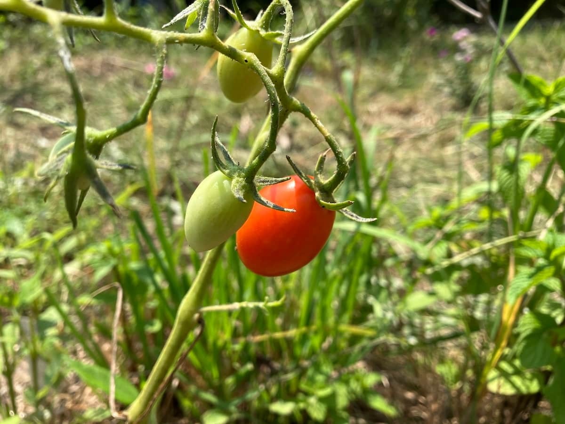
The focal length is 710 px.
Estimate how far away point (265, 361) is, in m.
0.397
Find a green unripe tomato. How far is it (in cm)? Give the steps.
Pixel: (214, 212)
Opposite edges: (195, 249), (231, 180)
Size in the image = √((231 − 195)² + (249 − 180)²) = 78 px
Actual size ≈ 2.4 cm
Depth = focal length × actual size / size in the image = 710 × 2.4 / 78 = 21.8 cm
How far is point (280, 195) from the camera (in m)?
0.236
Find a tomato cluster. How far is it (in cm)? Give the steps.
Pixel: (261, 221)
Opposite edges: (230, 36), (269, 275)
Size in the image = √((269 − 230)² + (275 − 36)²) = 242 px
Actual size ≈ 8.0 cm
Depth = focal length × actual size / size in the image = 710 × 8.0 / 242 = 23.5 cm
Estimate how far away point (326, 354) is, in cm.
40.3
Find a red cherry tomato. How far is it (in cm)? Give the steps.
Pixel: (284, 231)
Opposite edges: (249, 268), (314, 197)
Size in the image = √((314 − 249)² + (268 − 197)²) = 96 px
Actual size ≈ 3.2 cm
Depth = focal length × actual size / size in the image = 710 × 3.2 / 96 = 23.7 cm
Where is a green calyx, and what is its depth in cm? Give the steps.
Pixel: (242, 175)
Opposite edges: (211, 143), (294, 211)
Size in the image = √((294 − 211)² + (211 − 143)²) = 107 px
Actual size ≈ 3.2 cm
Depth = focal length × actual size / size in the image = 710 × 3.2 / 107 = 21.2 cm
